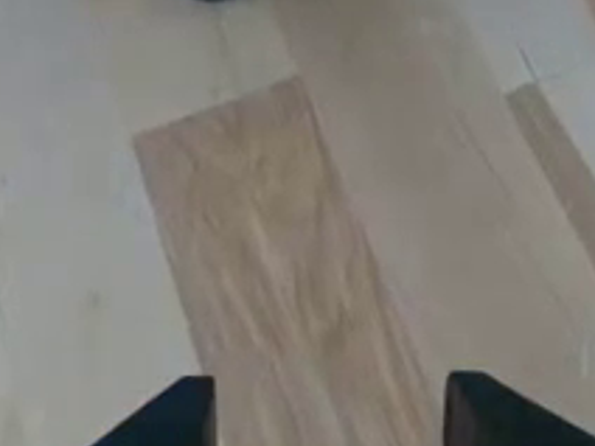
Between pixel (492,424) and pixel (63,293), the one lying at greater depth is pixel (63,293).
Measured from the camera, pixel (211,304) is 0.21 m away.
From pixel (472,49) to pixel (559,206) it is 0.05 m.
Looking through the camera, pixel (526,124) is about 0.22 m away.
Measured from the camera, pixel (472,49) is 0.23 m away.
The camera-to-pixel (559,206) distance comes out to 0.21 m.
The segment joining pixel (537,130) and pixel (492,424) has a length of 0.14 m.
